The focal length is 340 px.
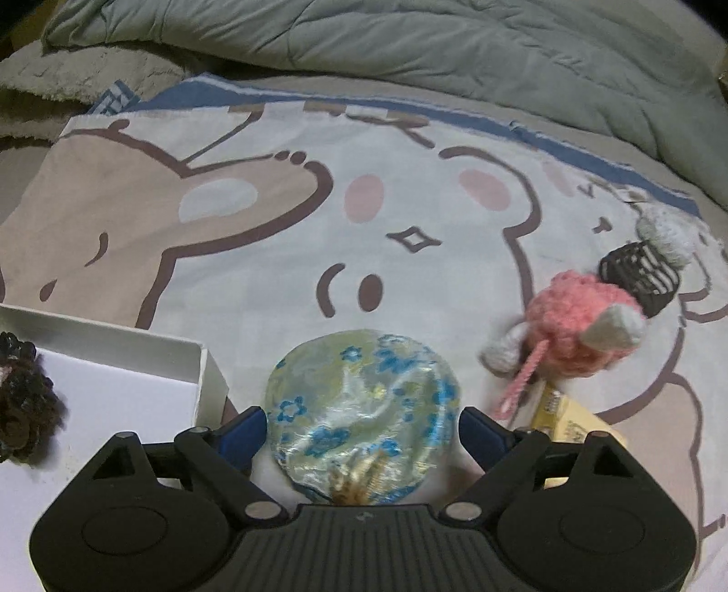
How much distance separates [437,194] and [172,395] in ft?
0.755

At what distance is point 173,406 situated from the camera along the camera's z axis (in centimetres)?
16.0

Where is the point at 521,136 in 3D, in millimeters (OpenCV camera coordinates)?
(192, -240, 330)

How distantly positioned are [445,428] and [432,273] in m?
0.109

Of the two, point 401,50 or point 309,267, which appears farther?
point 401,50

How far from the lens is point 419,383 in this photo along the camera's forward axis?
0.148m

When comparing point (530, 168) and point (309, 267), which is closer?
point (309, 267)

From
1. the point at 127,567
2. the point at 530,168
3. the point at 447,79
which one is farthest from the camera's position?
the point at 447,79

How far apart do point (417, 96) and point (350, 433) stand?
423 millimetres

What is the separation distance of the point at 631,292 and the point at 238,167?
1.065 feet

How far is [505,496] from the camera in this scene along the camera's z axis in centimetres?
6.3

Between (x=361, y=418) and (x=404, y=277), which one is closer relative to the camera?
(x=361, y=418)

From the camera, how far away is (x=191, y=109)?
264mm

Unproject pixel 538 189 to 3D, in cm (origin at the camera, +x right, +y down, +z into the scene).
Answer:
(16.4, -13.5, 26.7)

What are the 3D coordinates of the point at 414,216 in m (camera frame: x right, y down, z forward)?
(0.037, -0.085, 0.234)

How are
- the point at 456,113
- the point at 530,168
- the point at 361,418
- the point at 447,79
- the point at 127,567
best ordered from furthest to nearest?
the point at 447,79 → the point at 456,113 → the point at 530,168 → the point at 361,418 → the point at 127,567

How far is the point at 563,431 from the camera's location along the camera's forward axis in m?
0.149

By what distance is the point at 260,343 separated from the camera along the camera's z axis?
0.607 feet

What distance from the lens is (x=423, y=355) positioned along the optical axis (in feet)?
0.517

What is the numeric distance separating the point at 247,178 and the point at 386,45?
1.027 ft

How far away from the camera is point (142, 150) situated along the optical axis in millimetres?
245

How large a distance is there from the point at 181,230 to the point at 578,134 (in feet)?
1.833

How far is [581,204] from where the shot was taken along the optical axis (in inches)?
10.75
